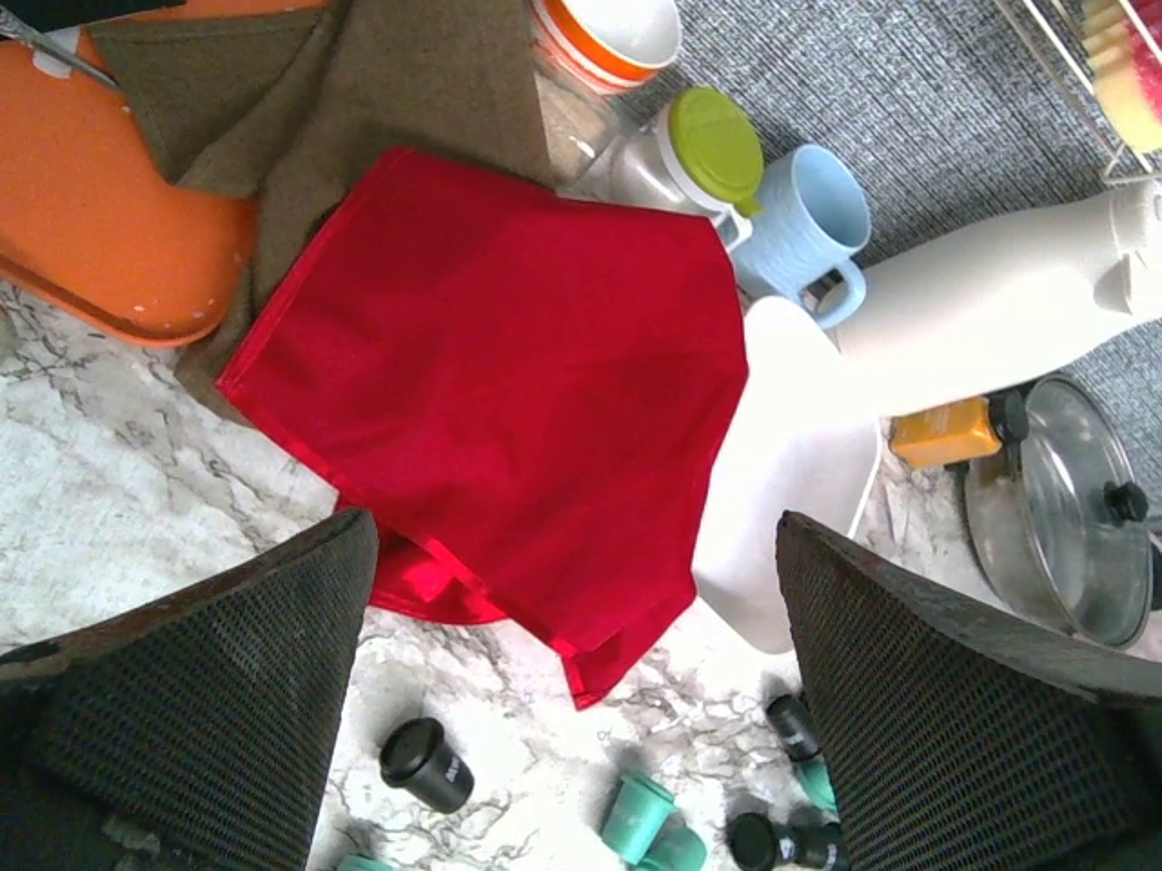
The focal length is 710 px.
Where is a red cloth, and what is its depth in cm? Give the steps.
Position in the image: (502, 362)
Edge pixels: (284, 284), (705, 494)
Apparent size = √((705 − 284)² + (494 − 284)²) = 470 px
Real size ≈ 25.5 cm
Distance = focal length × real size / apparent size = 710 × 25.5 / 470 = 38.5 cm
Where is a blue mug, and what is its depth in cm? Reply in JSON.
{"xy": [812, 222], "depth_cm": 50.8}
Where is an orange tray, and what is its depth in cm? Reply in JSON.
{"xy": [138, 254], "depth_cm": 33.6}
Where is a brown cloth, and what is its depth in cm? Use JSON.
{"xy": [276, 107], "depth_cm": 38.1}
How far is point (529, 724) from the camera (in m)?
0.405
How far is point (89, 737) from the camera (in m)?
0.062
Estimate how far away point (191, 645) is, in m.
0.080
